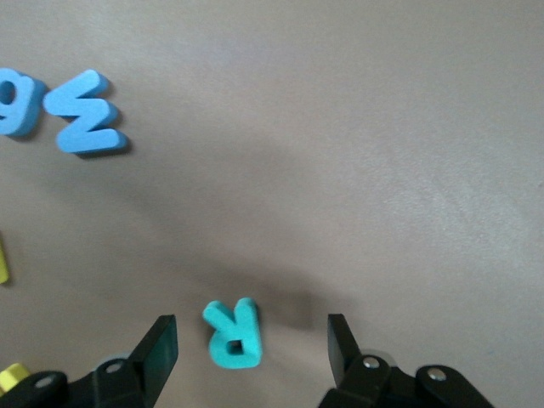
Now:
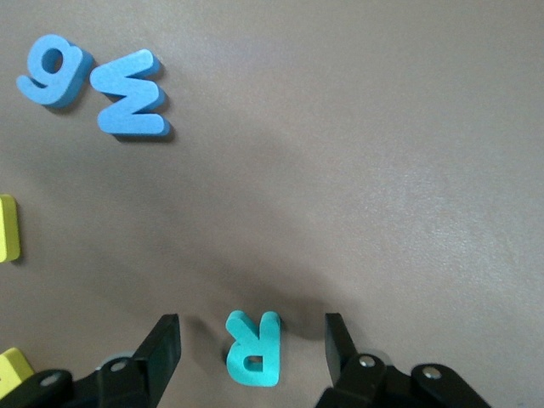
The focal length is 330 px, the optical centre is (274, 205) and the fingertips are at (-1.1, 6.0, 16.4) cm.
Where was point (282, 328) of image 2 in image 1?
[259, 311]
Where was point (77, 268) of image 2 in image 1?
[63, 281]
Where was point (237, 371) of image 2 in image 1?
[219, 357]
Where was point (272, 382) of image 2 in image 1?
[253, 363]
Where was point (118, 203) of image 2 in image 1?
[90, 217]
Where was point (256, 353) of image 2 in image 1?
[235, 337]
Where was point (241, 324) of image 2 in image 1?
[218, 312]
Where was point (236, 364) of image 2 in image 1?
[218, 350]
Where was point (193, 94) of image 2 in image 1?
[144, 105]
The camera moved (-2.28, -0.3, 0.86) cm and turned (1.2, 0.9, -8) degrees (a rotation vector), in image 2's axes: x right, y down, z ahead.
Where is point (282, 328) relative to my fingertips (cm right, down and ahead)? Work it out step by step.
Same point in image 1: (259, 311)
Lens distortion: small
With the camera's turn undone = (259, 311) rotated by (-1.2, -0.9, 8) degrees = (238, 315)
Parallax in x = 238 - 282 = -44 px
Pixels from centre = 238 - 274 = -36 px
Depth = (focal length × move right - pixels from centre × move ahead) / parallax = (330 × (-2.28) - (-36) × 0.86) / (-44) = (-752.4 - (-30.96)) / (-44) = -721.44 / (-44) = 16.4 cm
Right of the camera = (x - centre x) × depth / focal length = (282 - 274) × 16.4 / 330 = 0.4 cm
Down from the camera = (y - centre y) × depth / focal length = (328 - 205) × 16.4 / 330 = 6.1 cm
From the fingertips = (right, down, depth) - fingertips = (0.4, 6.1, 16.4) - (-1.1, 6.0, 16.4) = (1.5, 0.1, 0.0) cm
Between the fingers? yes
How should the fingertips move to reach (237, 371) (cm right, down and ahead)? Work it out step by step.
Same point in image 1: (219, 357)
Lens distortion: small
With the camera's turn undone = (219, 357) rotated by (-1.2, -0.9, 8) degrees = (192, 356)
Parallax in x = 192 - 237 = -45 px
Pixels from centre = 192 - 274 = -82 px
Depth = (focal length × move right - pixels from centre × move ahead) / parallax = (330 × (-2.28) - (-82) × 0.86) / (-45) = (-752.4 - (-70.52)) / (-45) = -681.88 / (-45) = 15.2 cm
Right of the camera = (x - centre x) × depth / focal length = (237 - 274) × 15.2 / 330 = -1.7 cm
Down from the camera = (y - centre y) × depth / focal length = (371 - 205) × 15.2 / 330 = 7.6 cm
From the fingertips = (right, down, depth) - fingertips = (-1.7, 7.6, 15.2) - (-1.1, 6.0, 16.4) = (-0.6, 1.6, -1.2) cm
Between the fingers? maybe
